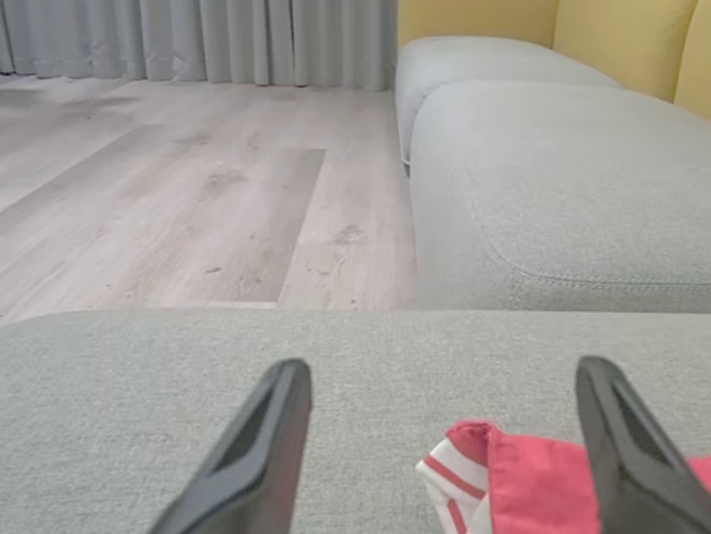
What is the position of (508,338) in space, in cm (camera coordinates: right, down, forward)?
(8.9, 4.1, 38.2)

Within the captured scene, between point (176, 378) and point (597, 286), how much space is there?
0.371 meters

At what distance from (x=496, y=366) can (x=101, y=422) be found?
0.193 meters

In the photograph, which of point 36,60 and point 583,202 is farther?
point 36,60

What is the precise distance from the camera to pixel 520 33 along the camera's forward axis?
8.734 feet

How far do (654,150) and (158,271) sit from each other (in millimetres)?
977

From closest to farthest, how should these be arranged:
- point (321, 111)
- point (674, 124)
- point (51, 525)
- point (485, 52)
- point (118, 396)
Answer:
point (51, 525) < point (118, 396) < point (674, 124) < point (485, 52) < point (321, 111)

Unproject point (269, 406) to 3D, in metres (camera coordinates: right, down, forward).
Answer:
(-0.012, 0.019, 0.093)

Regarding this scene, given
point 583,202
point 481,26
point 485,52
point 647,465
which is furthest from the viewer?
point 481,26

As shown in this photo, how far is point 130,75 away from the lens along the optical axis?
3688mm

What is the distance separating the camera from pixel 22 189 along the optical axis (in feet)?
6.242

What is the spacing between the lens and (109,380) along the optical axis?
0.353 meters

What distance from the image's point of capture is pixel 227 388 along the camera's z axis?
0.336 m

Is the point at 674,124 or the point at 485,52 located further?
the point at 485,52

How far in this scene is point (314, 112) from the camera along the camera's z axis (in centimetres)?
297.9

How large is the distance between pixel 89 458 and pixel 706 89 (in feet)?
4.793

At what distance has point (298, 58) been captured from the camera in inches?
142.92

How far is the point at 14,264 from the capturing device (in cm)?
143.3

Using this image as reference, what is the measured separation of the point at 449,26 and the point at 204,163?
1182 mm

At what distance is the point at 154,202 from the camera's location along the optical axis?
1817mm

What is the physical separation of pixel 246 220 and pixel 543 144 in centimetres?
95.8

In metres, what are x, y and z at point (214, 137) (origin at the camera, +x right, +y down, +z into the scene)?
(-0.493, -0.459, 2.521)

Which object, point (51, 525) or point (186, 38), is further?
point (186, 38)
